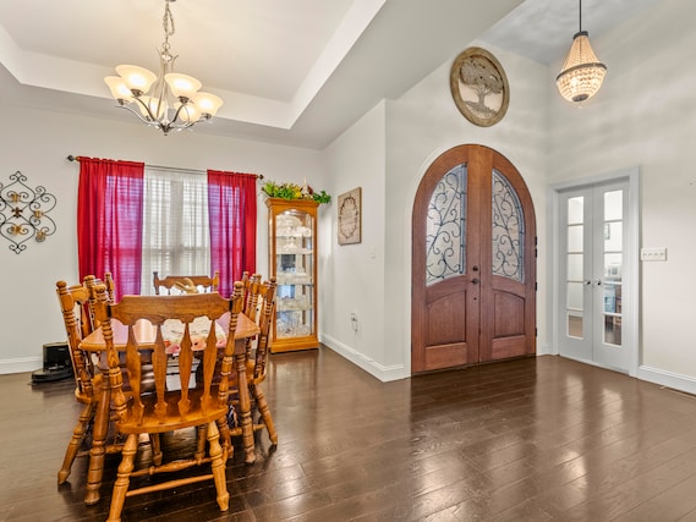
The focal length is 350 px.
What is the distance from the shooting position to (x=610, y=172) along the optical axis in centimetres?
357

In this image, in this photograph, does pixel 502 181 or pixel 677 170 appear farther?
pixel 502 181

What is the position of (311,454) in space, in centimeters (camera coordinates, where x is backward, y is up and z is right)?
(-206, -113, -21)

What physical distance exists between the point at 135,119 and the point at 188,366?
3568mm

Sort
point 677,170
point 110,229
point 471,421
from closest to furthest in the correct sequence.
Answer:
point 471,421 < point 677,170 < point 110,229

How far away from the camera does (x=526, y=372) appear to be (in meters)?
3.56

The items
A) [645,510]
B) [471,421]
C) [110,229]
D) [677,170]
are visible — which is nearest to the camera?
[645,510]

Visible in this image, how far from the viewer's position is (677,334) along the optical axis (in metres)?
3.08

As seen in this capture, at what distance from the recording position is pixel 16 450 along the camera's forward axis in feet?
6.93

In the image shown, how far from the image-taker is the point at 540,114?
13.9 feet

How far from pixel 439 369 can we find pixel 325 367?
1193 millimetres

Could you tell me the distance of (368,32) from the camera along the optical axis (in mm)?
2409

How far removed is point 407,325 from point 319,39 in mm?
2698

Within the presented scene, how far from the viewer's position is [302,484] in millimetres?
1782

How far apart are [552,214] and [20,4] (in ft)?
17.4

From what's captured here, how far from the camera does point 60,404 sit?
2.80m

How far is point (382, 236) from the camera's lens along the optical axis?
11.2ft

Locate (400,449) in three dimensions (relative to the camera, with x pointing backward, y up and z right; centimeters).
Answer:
(-211, -114, 32)

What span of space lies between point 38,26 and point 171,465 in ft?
11.4

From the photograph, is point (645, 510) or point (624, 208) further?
point (624, 208)

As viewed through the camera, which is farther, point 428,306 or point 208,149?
point 208,149

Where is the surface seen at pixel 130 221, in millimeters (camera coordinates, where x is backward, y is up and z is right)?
(-3947, 437, -2425)

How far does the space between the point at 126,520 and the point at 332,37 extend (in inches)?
133
